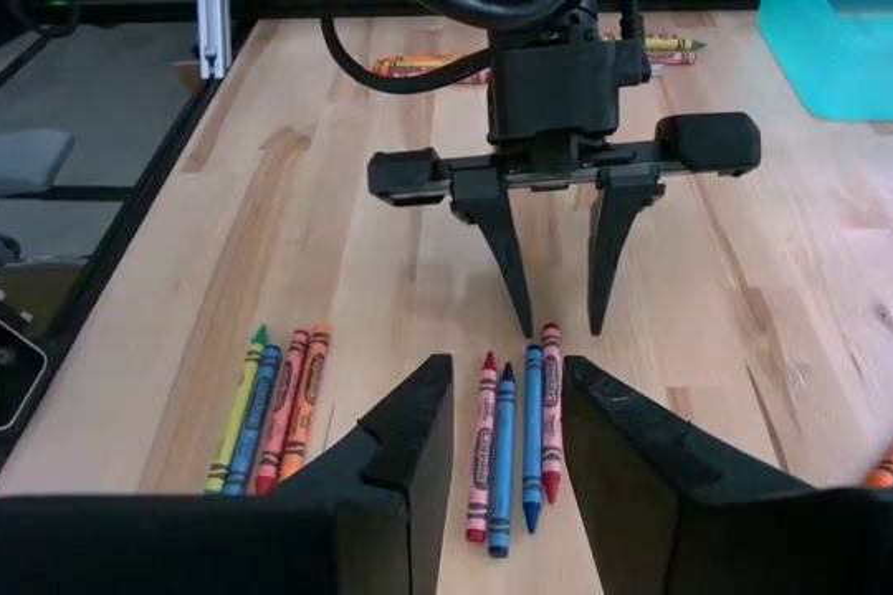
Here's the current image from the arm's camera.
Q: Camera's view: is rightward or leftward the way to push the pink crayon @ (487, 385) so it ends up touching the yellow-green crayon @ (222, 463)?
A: Leftward
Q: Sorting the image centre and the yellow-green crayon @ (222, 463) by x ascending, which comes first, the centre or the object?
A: The object
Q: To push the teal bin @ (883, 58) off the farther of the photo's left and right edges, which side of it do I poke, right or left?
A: Right
